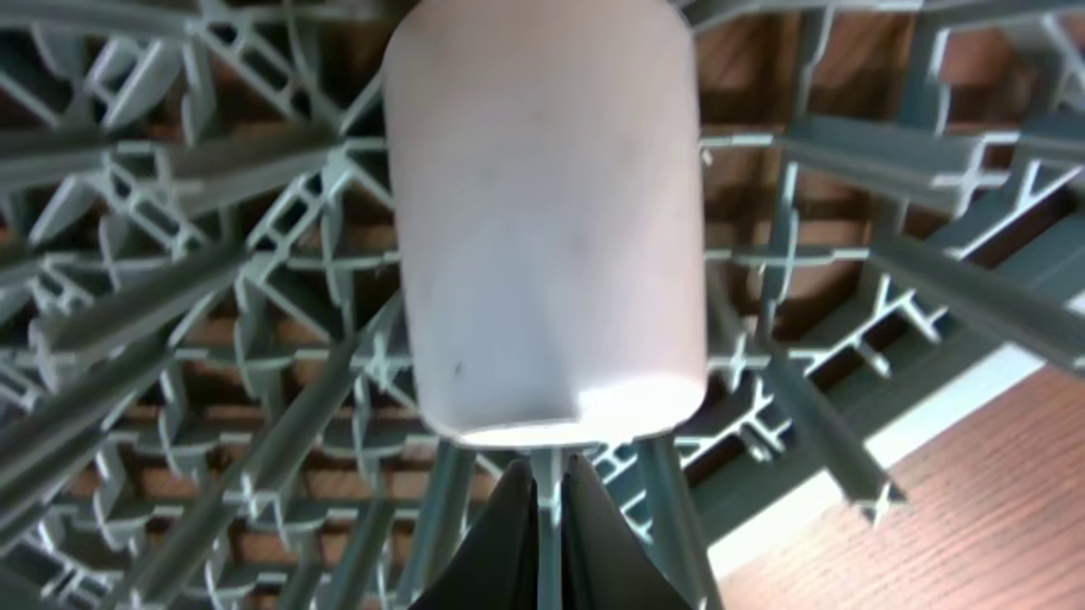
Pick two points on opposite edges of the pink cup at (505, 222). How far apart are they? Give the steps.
Real size ≈ 5.9 cm
Endpoints: (397, 227), (701, 215)
Size in the image = √((701 − 397)² + (227 − 215)²) = 304 px
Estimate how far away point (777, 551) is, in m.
0.258
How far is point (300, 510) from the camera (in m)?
0.240
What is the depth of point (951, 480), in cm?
24.3
